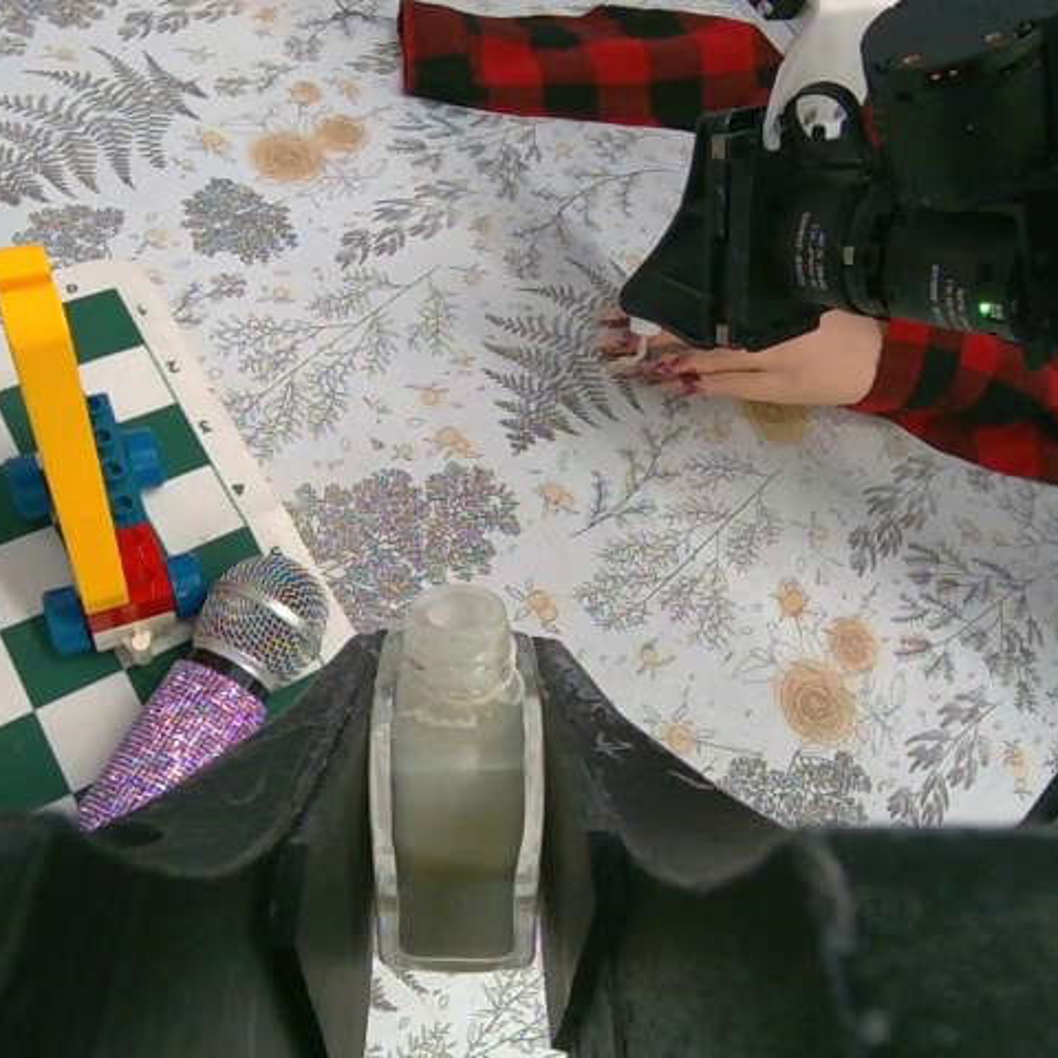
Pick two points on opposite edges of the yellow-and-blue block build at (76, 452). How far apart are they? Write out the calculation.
Actual size ≈ 6.0 cm
Edge pixels: (4, 473), (149, 433)
Apparent size = √((149 − 4)² + (473 − 433)²) = 150 px
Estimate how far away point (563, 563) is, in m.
0.462
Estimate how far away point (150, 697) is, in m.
0.356
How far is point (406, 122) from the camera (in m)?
0.576
